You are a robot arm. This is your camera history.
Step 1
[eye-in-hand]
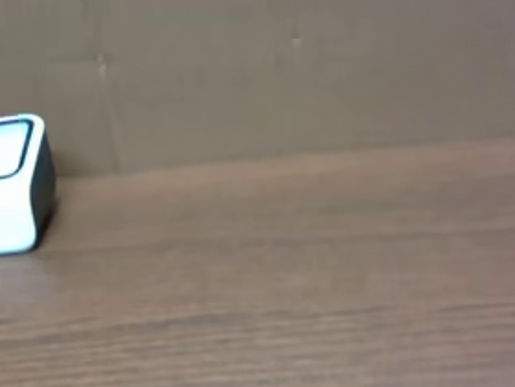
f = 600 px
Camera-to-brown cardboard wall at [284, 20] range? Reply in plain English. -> 57.6cm from the camera.
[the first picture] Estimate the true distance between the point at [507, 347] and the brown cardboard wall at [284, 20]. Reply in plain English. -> It comes to 34.5cm.
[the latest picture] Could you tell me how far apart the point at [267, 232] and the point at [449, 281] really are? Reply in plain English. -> 13.8cm
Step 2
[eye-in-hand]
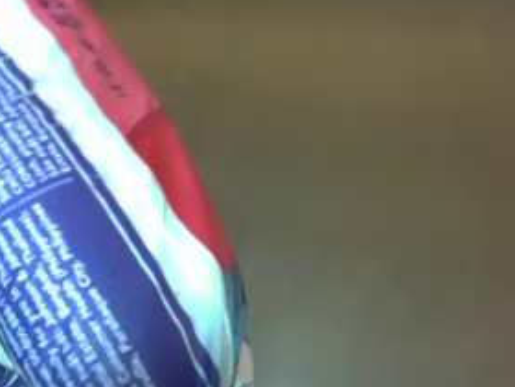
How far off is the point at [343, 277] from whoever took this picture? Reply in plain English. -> 32.7cm.
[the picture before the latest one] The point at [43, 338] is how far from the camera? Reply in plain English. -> Depth: 38.8cm.
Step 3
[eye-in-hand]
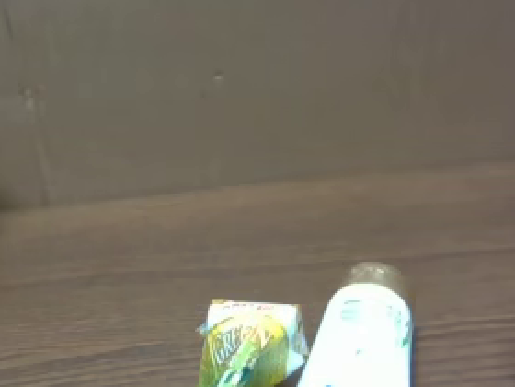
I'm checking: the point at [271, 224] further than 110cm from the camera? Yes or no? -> no
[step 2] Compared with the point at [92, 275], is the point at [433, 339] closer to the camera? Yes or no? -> no
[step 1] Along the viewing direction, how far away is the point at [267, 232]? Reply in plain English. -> Maybe 49.1cm.
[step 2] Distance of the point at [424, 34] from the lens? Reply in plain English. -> I'd say 42.2cm.
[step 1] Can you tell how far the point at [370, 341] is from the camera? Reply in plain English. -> Close to 37.0cm.
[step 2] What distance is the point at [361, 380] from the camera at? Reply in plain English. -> It's roughly 29.9cm from the lens.
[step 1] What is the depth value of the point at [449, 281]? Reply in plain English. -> About 41.9cm from the camera.
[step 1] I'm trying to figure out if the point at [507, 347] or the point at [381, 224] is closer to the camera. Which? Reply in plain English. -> It looks like the point at [507, 347] is nearer.
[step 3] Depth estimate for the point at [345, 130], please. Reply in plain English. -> About 62.6cm from the camera.
